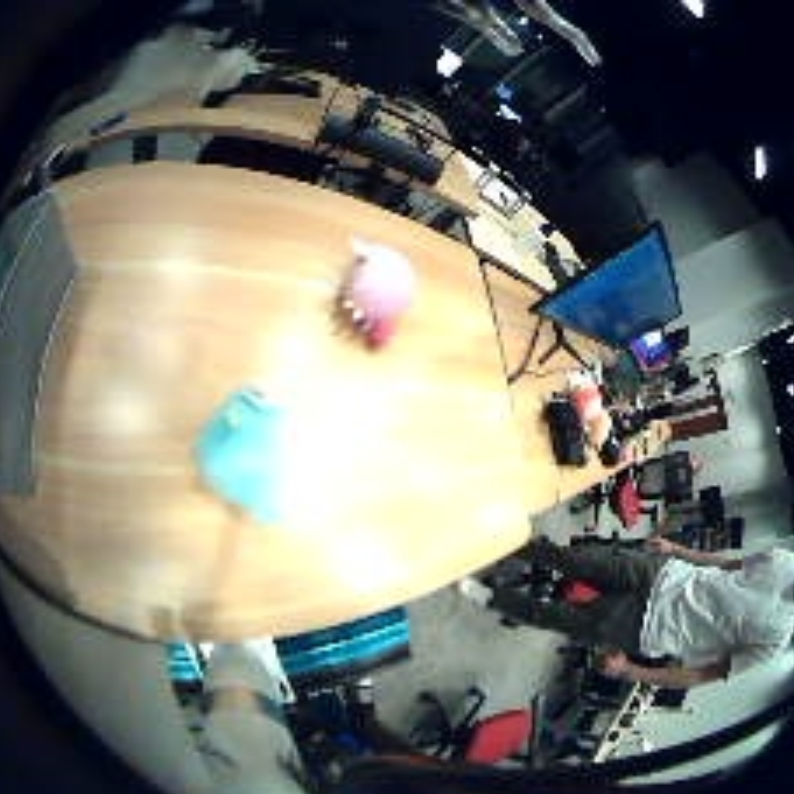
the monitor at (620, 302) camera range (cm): 65.5
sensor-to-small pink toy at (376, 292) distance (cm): 34.9
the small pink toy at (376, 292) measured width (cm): 9.8
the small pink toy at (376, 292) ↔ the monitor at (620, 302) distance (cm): 71.7
